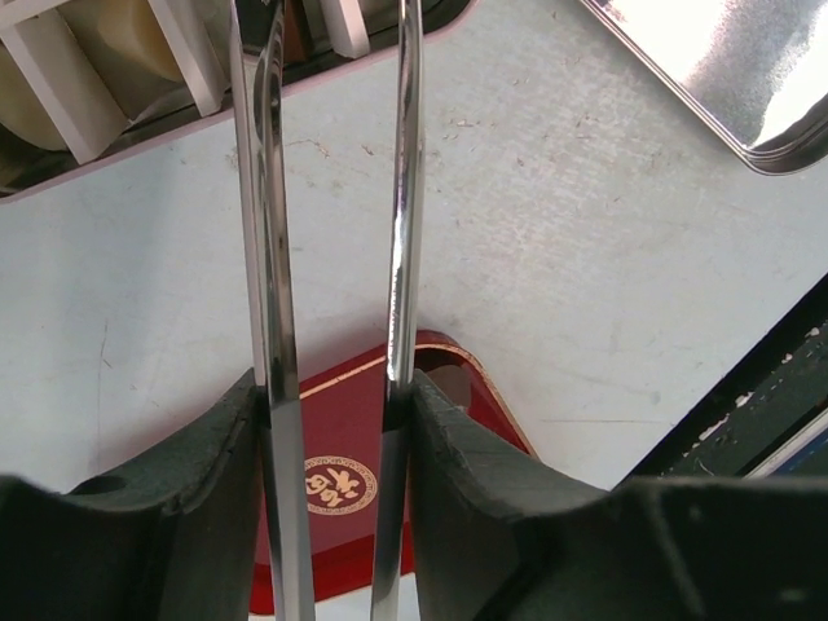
Which way must the metal tin seen at (774, 65) move, left or right in the image, to line up with the gripper?
Answer: left
If the robot picked up the metal tin seen at (774, 65), which horizontal direction would it need to carry it to reach the red tray seen at (343, 391)?
Answer: left
With respect to the picture, does the red tray seen at (343, 391) head down or up to reach the metal tin seen at (774, 65)?
Answer: up
